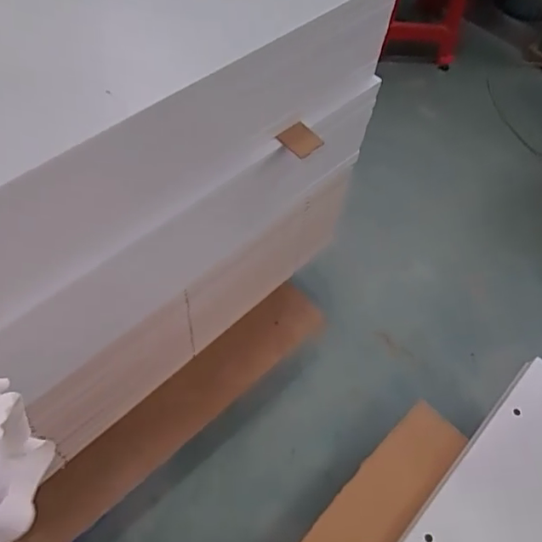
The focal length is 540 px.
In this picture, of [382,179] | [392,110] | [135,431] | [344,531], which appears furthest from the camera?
[392,110]

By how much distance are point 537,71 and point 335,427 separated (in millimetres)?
1725

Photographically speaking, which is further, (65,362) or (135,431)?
(135,431)

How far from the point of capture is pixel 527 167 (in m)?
1.86

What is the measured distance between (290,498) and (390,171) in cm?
94.3

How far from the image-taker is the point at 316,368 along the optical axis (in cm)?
136.8

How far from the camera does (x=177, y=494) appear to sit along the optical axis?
1.20 metres

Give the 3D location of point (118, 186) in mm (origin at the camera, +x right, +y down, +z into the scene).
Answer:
(-177, -98, 631)

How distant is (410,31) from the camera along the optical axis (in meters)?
2.04

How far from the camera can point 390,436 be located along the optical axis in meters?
1.11

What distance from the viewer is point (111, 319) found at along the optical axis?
81.1 cm

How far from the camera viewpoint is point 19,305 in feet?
2.14

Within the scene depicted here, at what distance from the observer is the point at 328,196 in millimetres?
1150

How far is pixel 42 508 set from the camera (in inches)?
39.69

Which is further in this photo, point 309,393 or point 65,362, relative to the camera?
point 309,393

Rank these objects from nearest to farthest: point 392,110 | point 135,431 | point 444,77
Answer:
point 135,431 → point 392,110 → point 444,77

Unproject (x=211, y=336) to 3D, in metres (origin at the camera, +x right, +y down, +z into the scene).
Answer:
(-0.128, 0.141, 1.164)

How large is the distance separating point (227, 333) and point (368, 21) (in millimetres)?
716

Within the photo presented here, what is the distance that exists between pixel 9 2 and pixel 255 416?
95.9 cm

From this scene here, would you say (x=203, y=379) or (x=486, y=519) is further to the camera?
(x=203, y=379)

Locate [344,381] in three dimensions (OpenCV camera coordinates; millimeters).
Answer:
(183, 277, 1352)

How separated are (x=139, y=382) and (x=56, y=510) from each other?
284mm

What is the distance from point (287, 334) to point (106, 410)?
0.43 meters
